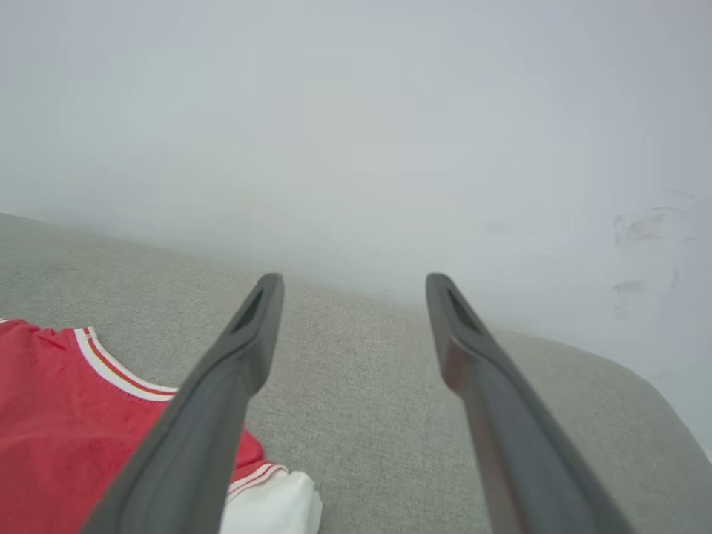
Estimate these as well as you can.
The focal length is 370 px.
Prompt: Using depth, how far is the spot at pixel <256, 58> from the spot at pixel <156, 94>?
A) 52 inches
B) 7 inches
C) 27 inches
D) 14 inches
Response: B

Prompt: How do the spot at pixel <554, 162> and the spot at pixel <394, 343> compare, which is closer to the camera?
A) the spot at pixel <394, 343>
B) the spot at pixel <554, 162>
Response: A

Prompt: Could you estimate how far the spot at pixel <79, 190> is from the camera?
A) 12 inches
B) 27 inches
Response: B

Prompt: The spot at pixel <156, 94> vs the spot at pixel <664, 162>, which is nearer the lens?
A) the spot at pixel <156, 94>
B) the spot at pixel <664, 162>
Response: B

